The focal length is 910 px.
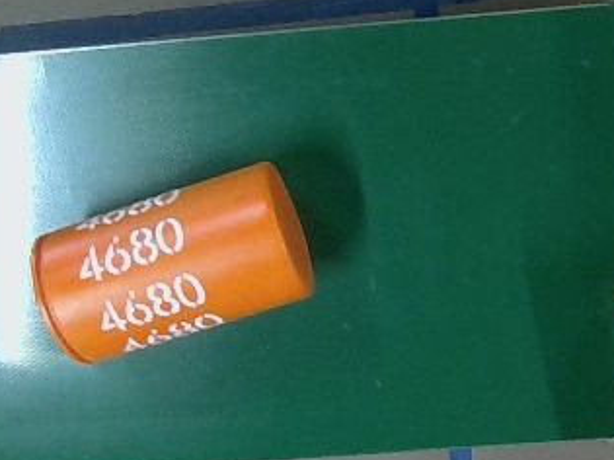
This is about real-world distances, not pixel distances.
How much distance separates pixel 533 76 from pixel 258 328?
0.421ft

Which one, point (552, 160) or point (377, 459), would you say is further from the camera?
point (377, 459)

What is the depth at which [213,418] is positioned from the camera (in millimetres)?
328

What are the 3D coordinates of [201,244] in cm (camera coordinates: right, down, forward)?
(-3.3, 0.5, 28.6)

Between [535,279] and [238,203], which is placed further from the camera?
[535,279]

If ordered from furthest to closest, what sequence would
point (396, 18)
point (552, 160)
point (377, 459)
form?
point (377, 459) > point (396, 18) > point (552, 160)

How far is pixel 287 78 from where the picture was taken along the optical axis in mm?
311

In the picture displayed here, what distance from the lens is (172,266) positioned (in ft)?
0.946

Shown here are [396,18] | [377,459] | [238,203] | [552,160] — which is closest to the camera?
[238,203]

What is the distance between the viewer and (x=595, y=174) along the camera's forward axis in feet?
0.999

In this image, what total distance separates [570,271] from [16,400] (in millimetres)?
204

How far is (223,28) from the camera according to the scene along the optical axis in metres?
0.378

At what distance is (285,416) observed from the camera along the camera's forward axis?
12.77 inches

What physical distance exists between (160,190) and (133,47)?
0.159ft

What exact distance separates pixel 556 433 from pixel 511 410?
1.8cm

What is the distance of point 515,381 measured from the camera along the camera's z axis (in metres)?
0.315

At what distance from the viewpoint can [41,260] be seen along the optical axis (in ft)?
0.980

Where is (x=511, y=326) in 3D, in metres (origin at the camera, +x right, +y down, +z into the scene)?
(0.072, 0.034, 0.313)

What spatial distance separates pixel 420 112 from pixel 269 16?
0.319 ft

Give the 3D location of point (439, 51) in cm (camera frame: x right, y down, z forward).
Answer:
(4.4, -5.9, 30.4)

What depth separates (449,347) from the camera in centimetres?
31.6

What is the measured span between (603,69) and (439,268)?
0.086 m

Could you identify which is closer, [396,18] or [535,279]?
[535,279]
